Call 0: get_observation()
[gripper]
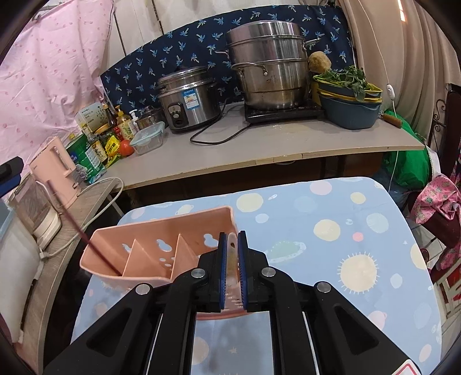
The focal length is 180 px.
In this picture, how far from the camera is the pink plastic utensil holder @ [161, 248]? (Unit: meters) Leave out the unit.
0.194
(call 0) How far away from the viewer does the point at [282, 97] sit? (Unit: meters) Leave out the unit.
0.511
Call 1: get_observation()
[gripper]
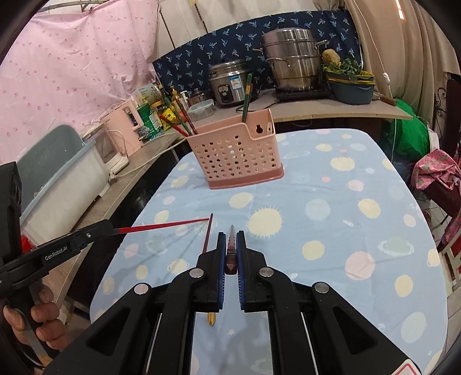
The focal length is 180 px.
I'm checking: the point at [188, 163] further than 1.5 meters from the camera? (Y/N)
N
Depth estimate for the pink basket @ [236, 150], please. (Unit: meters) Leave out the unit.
0.362
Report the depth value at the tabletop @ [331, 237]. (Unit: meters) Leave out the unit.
0.244
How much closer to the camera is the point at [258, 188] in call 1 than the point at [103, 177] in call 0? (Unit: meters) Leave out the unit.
0.228
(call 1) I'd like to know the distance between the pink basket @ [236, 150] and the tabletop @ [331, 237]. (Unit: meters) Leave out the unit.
0.246
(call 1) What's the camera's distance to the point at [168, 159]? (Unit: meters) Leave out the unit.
0.796
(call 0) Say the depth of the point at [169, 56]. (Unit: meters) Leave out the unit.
0.684
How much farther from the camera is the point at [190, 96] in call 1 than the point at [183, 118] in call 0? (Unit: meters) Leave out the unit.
0.538
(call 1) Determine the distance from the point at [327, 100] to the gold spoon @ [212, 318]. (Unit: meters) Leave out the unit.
0.899
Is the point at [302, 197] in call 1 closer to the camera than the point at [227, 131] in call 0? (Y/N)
Y
